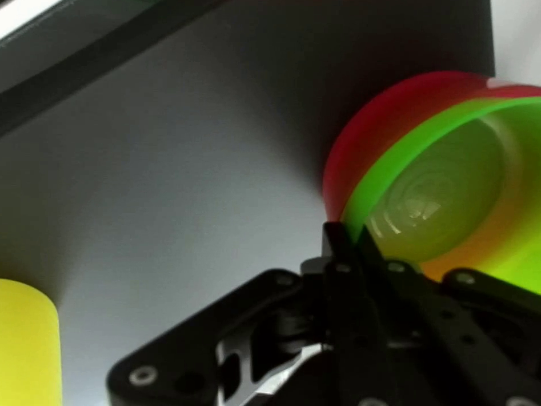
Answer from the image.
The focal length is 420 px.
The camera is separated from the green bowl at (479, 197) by 214 mm.
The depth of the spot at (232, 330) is 98 mm.
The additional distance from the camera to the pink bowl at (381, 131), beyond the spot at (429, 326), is 69 mm.
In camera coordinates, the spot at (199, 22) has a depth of 156 mm.
